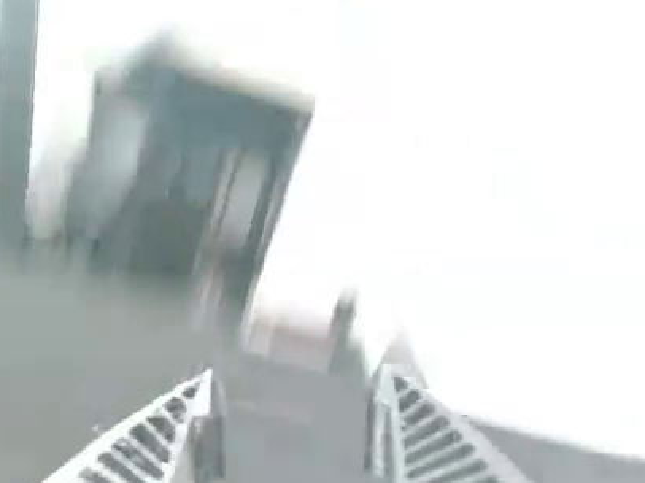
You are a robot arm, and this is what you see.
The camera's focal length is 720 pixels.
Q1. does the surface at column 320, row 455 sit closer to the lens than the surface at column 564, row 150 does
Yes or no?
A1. Yes.

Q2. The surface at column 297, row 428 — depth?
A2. ~18.1 in.

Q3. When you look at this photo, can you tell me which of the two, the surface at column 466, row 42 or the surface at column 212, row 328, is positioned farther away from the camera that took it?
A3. The surface at column 466, row 42.

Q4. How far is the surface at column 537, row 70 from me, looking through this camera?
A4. ~41.8 in.

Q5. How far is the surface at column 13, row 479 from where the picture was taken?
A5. ~13.9 in.

